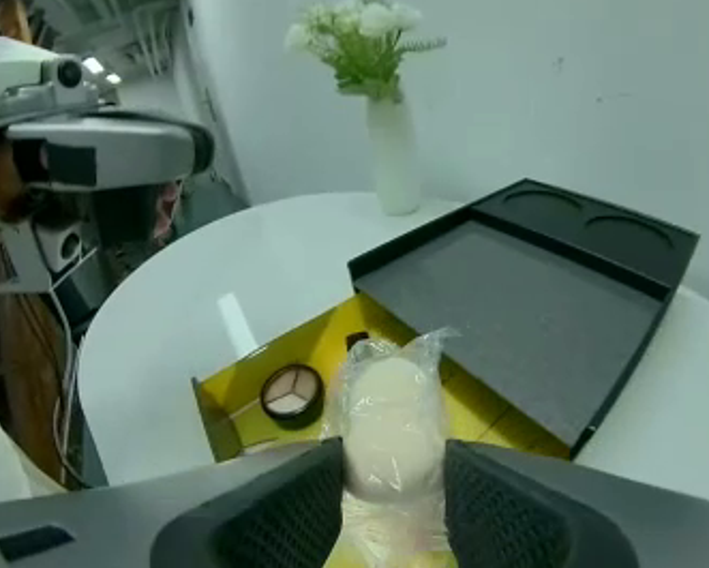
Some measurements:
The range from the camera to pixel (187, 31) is 2417 millimetres.
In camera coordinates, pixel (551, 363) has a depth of 160 millimetres.
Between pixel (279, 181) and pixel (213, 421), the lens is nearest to pixel (213, 421).
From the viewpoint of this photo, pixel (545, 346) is 171 millimetres away.
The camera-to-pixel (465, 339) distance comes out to 190 millimetres.
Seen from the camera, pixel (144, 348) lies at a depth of 351 millimetres.
